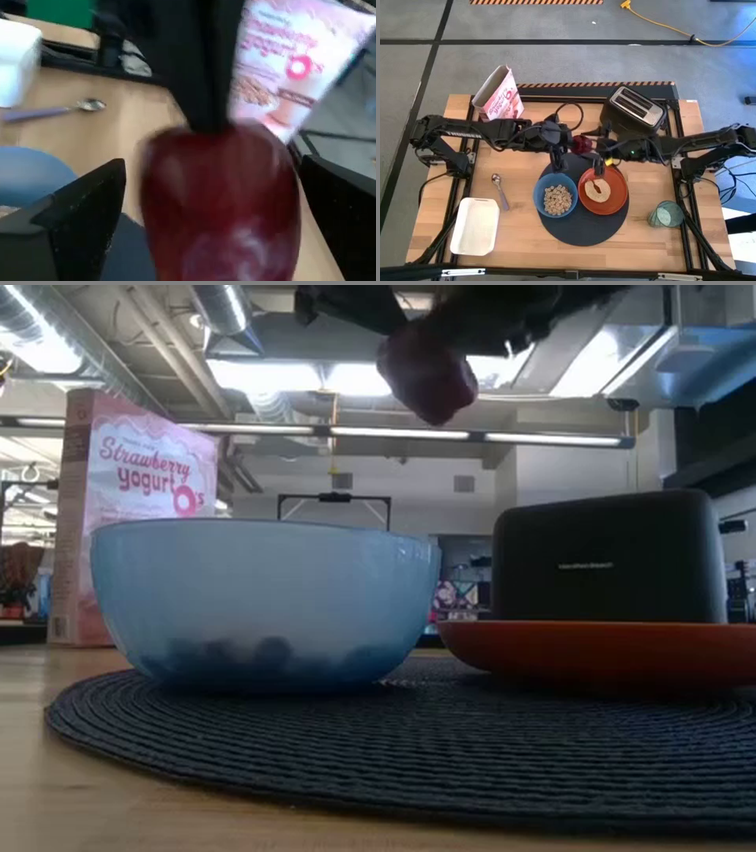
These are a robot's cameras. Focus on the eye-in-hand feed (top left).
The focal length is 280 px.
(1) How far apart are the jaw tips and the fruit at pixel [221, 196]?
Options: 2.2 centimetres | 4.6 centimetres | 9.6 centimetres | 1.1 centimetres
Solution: 2.2 centimetres
